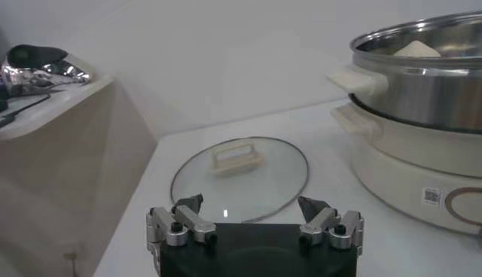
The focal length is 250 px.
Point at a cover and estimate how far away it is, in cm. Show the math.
Location: (240, 177)
Edge pixels: (172, 179), (307, 179)
Size in the image = 307 - 172 = 135 px
Physical size: about 27.9 cm
Depth = focal length * physical size / size in the image = 250 * 27.9 / 135 = 51.7 cm
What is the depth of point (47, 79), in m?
0.581
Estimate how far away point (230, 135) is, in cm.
66.5
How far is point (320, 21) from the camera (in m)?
0.625
